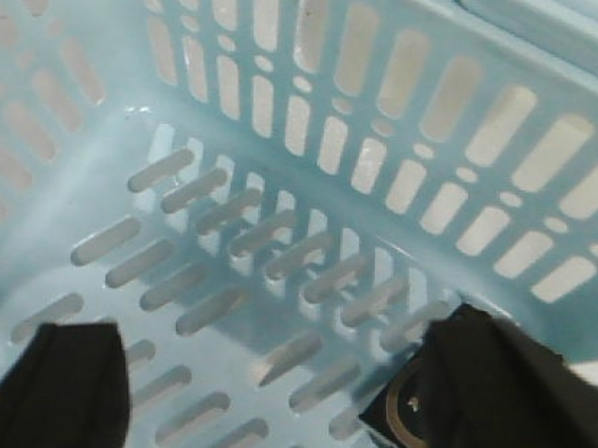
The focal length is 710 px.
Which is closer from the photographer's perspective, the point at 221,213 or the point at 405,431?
the point at 405,431

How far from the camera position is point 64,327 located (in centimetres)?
11.0

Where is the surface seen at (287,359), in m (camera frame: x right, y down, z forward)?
(-0.006, 0.065, 0.346)

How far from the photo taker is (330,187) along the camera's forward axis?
36.1 centimetres

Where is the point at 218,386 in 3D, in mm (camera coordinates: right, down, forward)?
(-38, 77, 341)

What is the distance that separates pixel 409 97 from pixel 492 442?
0.187 m

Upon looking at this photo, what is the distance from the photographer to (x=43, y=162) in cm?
34.3

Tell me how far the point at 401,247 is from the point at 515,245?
0.211 feet

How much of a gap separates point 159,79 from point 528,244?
0.197m

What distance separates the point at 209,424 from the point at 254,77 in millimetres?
162

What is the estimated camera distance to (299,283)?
1.172 feet

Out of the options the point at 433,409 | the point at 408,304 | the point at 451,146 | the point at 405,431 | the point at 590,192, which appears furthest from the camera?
the point at 408,304

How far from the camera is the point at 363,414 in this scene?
13.17 inches

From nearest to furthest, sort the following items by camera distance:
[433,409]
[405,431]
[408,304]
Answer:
[433,409] → [405,431] → [408,304]

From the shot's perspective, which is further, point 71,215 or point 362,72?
point 71,215

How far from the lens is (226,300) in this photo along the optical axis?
353 millimetres

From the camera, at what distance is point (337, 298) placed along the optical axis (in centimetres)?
35.6

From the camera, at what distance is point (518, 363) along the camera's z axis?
0.332 feet

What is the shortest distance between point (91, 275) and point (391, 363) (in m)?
0.153

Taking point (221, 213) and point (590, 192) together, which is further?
point (221, 213)

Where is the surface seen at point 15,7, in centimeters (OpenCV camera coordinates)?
(-11.1, -8.5, 26.9)

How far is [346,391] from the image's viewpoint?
13.48 inches

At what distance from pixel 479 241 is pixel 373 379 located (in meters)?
0.082
